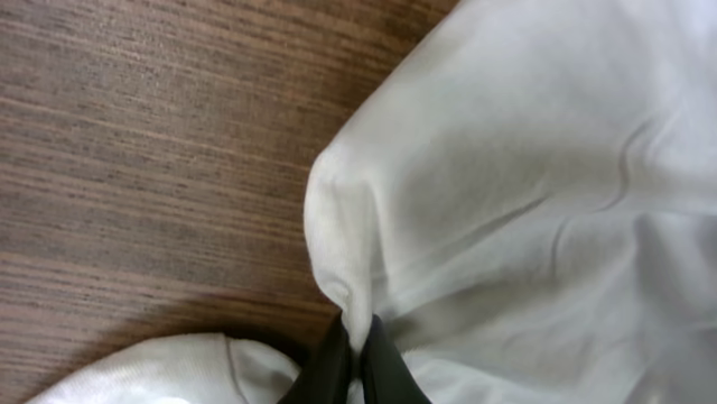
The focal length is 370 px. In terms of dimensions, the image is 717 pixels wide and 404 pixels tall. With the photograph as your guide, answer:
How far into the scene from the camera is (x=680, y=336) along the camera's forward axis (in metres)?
0.116

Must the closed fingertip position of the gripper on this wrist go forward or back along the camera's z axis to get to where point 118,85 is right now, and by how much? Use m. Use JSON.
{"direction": "back", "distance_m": 0.017}

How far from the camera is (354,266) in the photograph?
3.65 inches

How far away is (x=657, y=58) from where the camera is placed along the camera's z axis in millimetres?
90

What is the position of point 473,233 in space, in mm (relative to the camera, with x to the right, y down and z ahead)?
(30, 8, 97)

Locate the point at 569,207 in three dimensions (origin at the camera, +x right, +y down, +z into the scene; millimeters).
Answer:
(57, 1, 98)

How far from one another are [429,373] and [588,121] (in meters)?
0.081

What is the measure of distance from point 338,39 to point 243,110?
2.7cm

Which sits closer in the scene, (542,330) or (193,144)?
(193,144)

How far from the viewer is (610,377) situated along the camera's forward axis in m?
0.117

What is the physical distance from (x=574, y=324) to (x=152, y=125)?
0.416 feet

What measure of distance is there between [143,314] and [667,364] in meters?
0.161

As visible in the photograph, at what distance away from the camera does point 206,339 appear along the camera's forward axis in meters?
0.094

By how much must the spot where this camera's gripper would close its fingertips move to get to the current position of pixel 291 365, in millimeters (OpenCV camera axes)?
(-17, 10, 3)

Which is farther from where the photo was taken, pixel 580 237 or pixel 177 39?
pixel 580 237

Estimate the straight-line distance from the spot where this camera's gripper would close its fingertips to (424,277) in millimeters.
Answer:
23

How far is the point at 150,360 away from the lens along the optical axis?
3.59 inches

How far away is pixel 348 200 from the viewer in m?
0.090

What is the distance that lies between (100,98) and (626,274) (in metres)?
0.146

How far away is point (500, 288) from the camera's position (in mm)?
102

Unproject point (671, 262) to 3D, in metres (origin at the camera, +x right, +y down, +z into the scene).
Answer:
(0.093, 0.018, 0.107)

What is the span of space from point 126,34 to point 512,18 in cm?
8.6

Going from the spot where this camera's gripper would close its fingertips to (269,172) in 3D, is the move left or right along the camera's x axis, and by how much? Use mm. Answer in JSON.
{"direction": "left", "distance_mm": 20}

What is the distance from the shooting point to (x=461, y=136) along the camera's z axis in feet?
0.295
